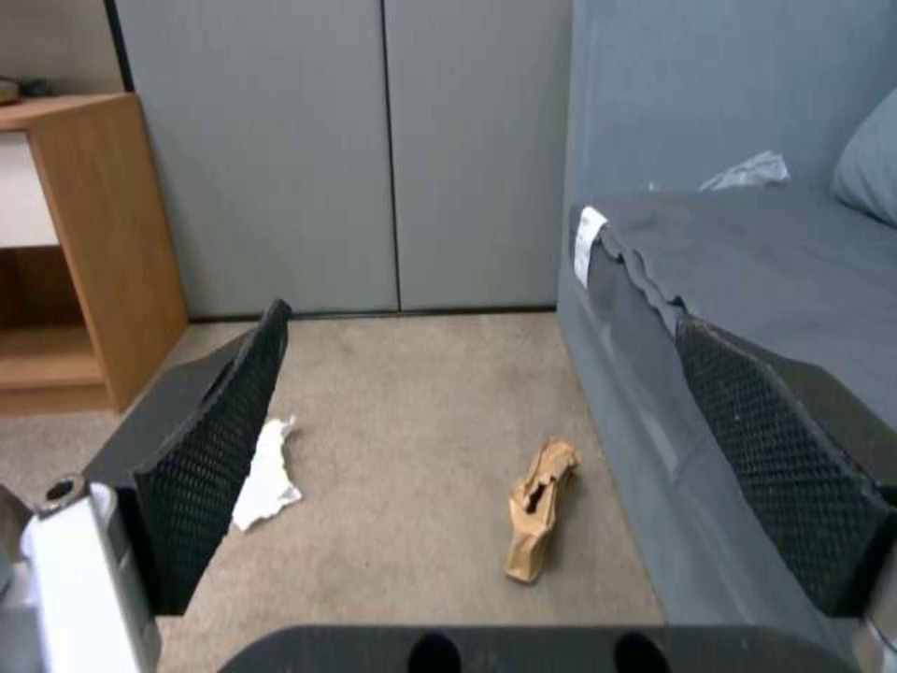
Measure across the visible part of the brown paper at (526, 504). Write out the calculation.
Actual span ≈ 6.2 cm
Endpoints: (509, 499), (555, 515)
Span in the image = √((555 - 509)² + (515 - 499)²) = 49 px
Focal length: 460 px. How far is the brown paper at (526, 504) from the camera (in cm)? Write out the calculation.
Distance = focal length × actual span / span in the image = 460 × 6.2 / 49 = 58.2 cm
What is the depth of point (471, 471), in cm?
74.4
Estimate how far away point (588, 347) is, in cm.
80.2
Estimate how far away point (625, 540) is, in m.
0.627
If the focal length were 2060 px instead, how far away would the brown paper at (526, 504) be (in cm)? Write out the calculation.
Distance = focal length × actual span / span in the image = 2060 × 6.2 / 49 = 260.7 cm
